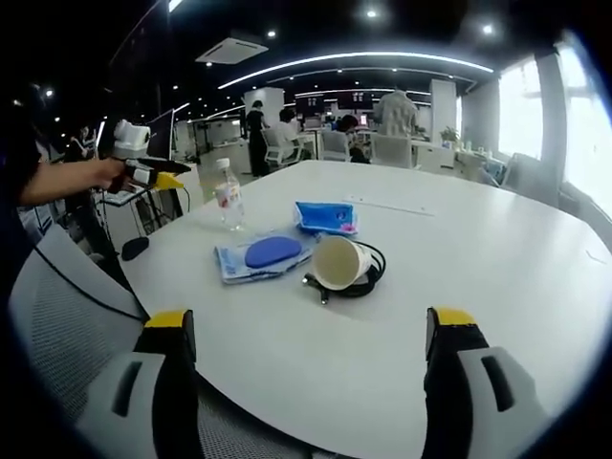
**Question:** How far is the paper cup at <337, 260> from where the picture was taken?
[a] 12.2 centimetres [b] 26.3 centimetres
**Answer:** [b]

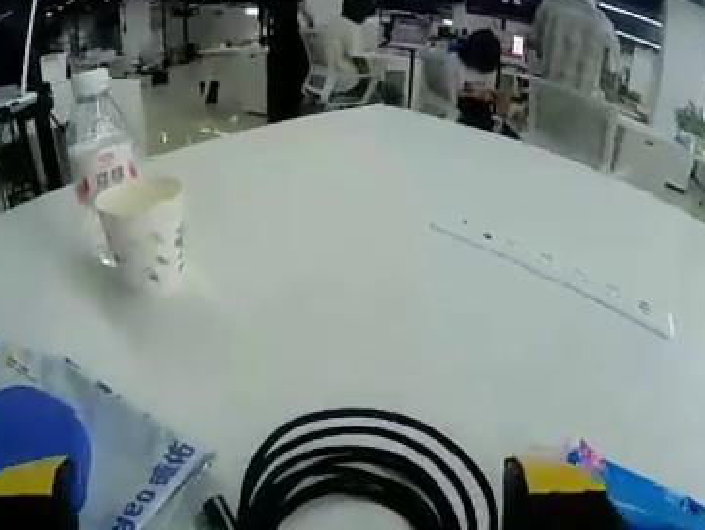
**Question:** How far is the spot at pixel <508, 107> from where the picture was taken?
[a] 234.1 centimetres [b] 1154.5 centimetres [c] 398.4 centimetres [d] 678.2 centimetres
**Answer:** [a]

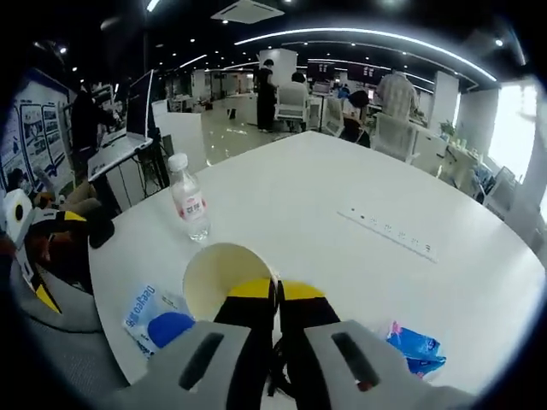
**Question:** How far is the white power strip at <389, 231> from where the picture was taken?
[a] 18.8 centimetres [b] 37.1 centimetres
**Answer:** [b]

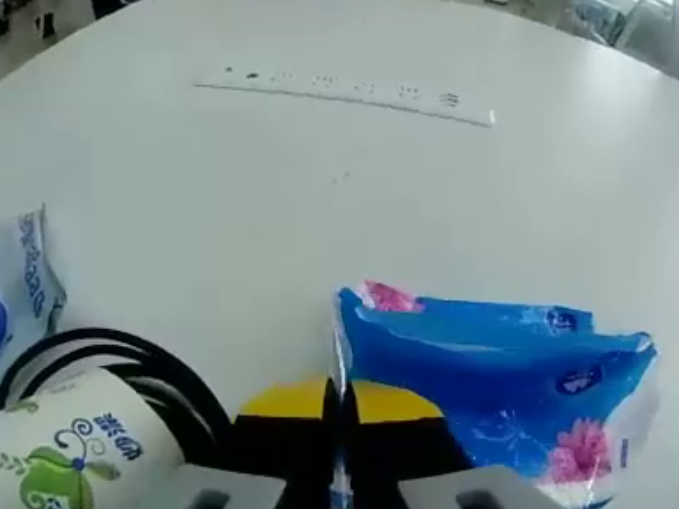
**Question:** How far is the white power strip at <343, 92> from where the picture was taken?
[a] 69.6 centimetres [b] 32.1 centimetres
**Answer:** [b]

